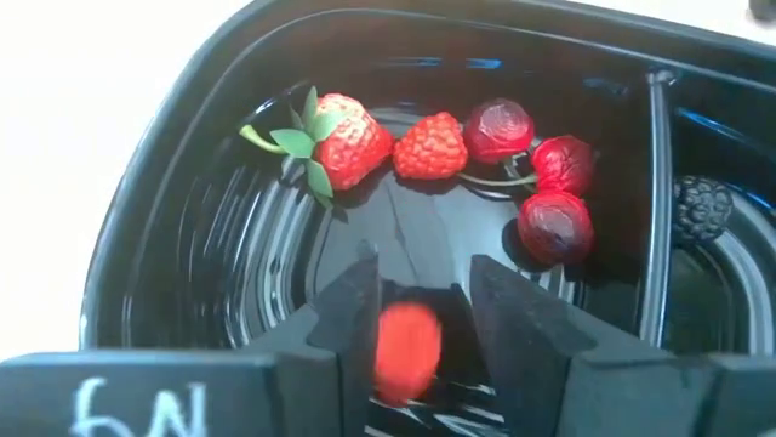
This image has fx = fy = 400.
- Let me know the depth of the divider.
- 4 in.
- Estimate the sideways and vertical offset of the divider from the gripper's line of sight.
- 3 in right, 0 in up.
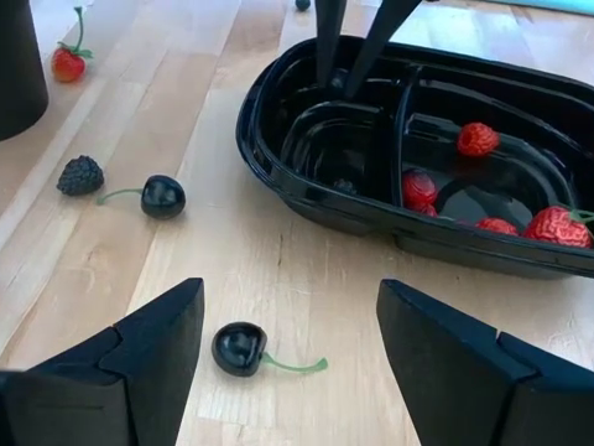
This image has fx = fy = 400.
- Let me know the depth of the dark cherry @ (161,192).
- 9 in.
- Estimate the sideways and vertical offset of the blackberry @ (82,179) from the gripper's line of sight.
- 5 in left, 0 in up.
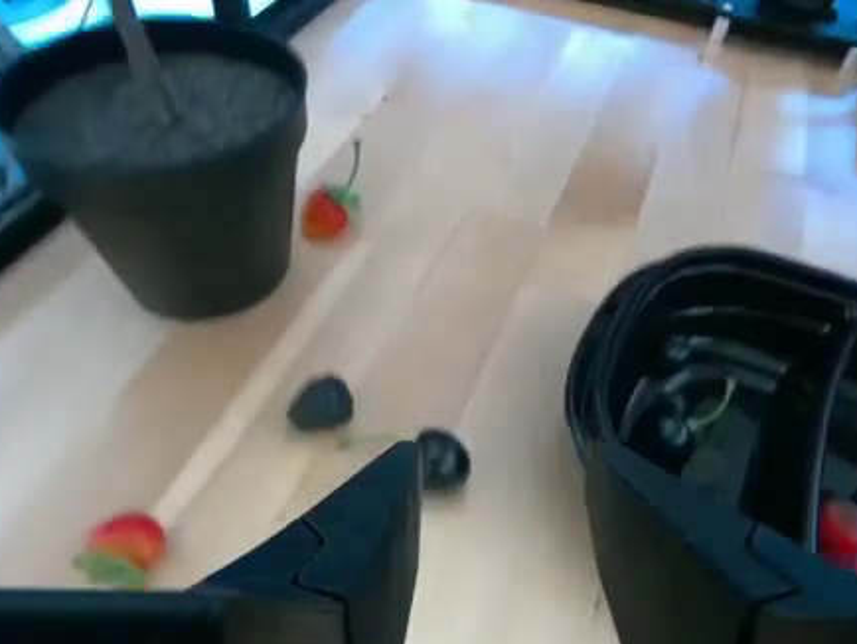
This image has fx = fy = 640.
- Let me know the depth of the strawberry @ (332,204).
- 13 in.
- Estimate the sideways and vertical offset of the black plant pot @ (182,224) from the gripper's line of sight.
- 4 in left, 1 in up.
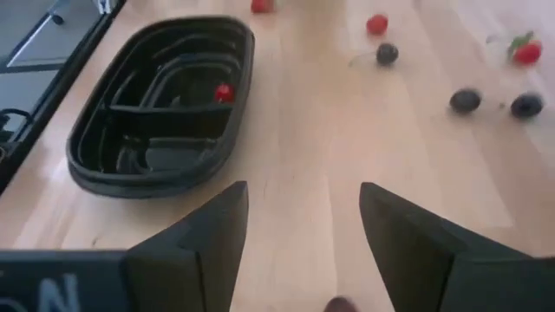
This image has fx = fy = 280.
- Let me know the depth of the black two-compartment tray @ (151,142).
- 12 in.
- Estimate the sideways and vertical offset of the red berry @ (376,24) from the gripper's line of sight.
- 5 in right, 4 in up.
